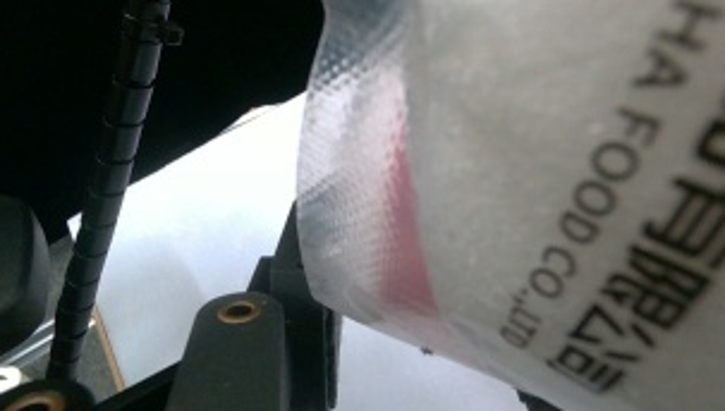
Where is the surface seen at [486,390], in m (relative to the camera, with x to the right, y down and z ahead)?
(0.050, 0.074, 0.206)

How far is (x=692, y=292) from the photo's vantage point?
0.150 ft

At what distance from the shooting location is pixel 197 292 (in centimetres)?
26.8

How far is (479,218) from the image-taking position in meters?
0.06

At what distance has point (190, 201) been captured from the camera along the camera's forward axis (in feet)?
1.03

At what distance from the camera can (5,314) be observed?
17.6 cm

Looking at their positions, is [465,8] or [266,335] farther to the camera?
[266,335]

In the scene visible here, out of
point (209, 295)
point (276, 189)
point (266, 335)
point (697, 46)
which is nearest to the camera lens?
point (697, 46)

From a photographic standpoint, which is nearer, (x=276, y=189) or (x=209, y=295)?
(x=209, y=295)

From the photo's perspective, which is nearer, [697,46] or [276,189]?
[697,46]

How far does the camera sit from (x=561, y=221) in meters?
0.05

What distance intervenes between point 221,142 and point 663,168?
1.073 feet

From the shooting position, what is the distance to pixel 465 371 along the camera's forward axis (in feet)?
0.70

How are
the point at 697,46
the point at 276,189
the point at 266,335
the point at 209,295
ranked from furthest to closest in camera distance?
the point at 276,189
the point at 209,295
the point at 266,335
the point at 697,46

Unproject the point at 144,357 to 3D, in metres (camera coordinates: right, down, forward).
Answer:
(-0.104, 0.073, 0.250)

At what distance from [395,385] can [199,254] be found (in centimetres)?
13.3

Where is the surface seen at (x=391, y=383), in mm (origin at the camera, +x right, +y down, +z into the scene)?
(12, 74, 217)

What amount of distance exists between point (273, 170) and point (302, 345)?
236 mm

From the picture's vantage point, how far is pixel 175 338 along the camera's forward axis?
0.830ft

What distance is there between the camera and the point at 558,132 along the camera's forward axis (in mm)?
47

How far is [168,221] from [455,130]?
280 mm

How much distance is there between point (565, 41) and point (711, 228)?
0.066 feet
